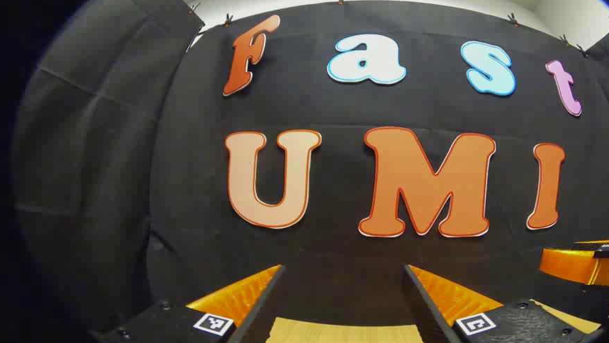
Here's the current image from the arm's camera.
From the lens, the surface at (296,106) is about 62.1 centimetres away.
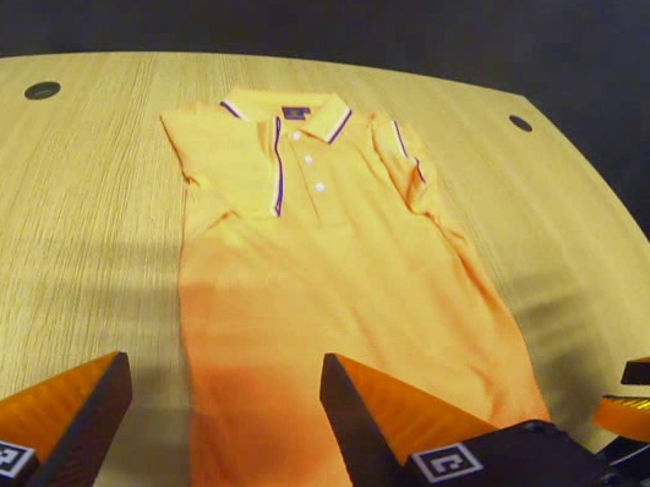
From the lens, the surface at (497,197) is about 49.8 centimetres away.
